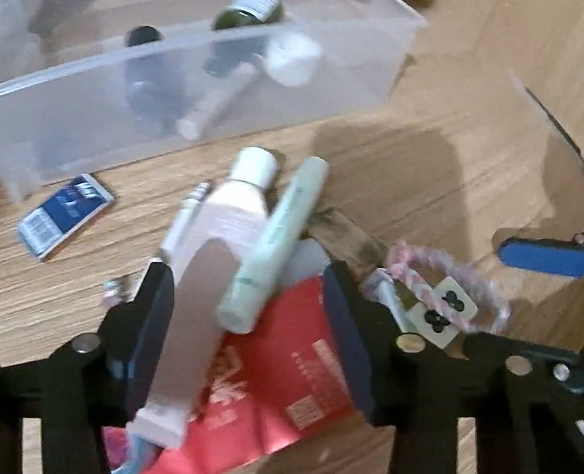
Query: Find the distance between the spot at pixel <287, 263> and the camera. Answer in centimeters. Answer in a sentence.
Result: It's roughly 16.3 cm from the lens.
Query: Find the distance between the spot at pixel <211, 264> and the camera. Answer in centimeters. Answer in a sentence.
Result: It's roughly 14.8 cm from the lens.
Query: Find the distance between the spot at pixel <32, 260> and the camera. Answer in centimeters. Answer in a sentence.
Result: It's roughly 15.5 cm from the lens.
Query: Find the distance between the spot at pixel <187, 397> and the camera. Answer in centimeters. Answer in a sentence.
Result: It's roughly 12.1 cm from the lens.
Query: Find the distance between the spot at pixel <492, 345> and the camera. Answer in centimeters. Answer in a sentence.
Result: It's roughly 13.9 cm from the lens.
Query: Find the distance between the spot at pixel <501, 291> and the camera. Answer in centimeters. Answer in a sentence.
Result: It's roughly 19.1 cm from the lens.
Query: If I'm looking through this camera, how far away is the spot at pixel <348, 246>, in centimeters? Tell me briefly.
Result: Depth: 17.9 cm.
